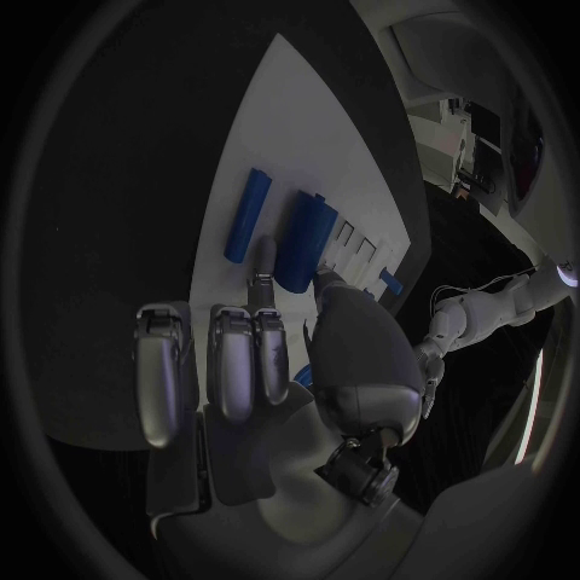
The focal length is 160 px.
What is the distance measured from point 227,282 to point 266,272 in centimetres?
3.5

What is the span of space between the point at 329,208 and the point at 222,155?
0.247 feet

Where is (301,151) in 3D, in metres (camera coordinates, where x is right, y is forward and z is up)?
(0.011, 0.103, 0.081)

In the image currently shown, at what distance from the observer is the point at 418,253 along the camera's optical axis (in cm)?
39.0

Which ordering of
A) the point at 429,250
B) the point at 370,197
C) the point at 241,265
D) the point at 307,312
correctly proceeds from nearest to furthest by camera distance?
1. the point at 241,265
2. the point at 370,197
3. the point at 307,312
4. the point at 429,250

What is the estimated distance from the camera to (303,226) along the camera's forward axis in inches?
4.43

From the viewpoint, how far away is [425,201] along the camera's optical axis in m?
0.261

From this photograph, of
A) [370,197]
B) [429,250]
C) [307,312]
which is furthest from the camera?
[429,250]

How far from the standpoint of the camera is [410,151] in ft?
0.533

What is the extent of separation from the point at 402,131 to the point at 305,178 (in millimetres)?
165

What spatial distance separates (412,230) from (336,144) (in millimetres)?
288

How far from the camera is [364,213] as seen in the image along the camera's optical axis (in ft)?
0.561

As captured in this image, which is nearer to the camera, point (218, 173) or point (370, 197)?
point (218, 173)

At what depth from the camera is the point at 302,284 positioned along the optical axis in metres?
0.127

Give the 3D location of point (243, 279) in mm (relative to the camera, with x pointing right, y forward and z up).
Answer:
(-36, 135, 7)

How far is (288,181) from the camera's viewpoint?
0.111 m

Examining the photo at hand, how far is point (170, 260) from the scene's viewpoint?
98 millimetres

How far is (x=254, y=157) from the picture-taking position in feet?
0.298

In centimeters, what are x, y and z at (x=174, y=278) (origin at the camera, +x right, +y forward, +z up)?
(-8.4, 10.5, 0.7)

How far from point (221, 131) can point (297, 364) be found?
0.287 m

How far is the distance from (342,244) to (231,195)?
0.115m

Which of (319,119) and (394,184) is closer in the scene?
(319,119)

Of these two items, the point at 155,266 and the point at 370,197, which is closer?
the point at 155,266
